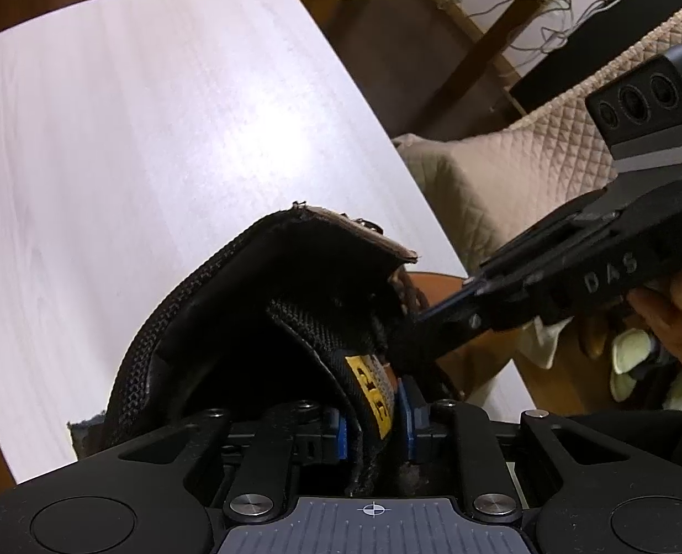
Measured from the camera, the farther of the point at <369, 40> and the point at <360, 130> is the point at <369, 40>.
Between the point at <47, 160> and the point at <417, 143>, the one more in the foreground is the point at <47, 160>.
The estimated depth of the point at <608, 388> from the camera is 128.4 cm.
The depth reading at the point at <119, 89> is 27.4 cm.
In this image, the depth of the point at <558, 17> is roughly 104.7 cm.
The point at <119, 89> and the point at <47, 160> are 8.2 cm apart.
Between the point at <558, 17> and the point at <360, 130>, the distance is 125.3 cm.
